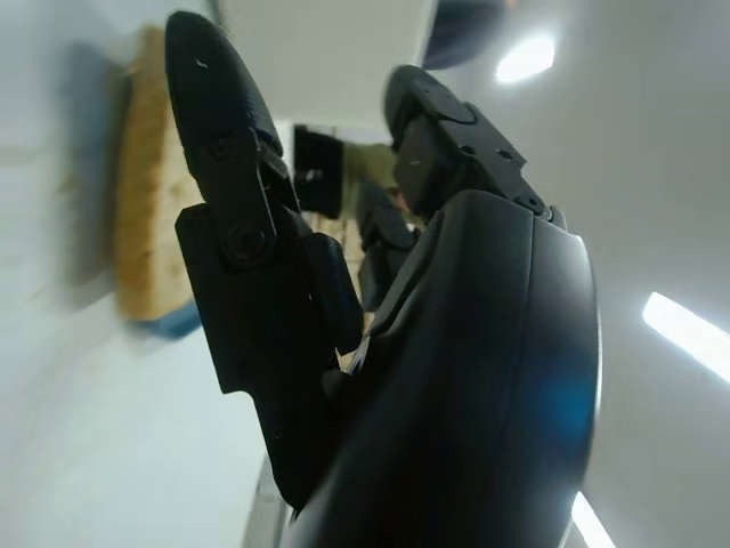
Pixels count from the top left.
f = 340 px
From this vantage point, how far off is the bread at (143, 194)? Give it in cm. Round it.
about 16 centimetres
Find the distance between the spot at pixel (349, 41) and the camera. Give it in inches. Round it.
about 10 inches
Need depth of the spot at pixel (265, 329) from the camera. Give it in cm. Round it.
about 7 centimetres
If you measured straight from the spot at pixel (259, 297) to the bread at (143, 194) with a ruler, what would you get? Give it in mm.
about 120 millimetres
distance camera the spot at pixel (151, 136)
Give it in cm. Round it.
about 16 centimetres
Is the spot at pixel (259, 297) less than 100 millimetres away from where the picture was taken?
yes
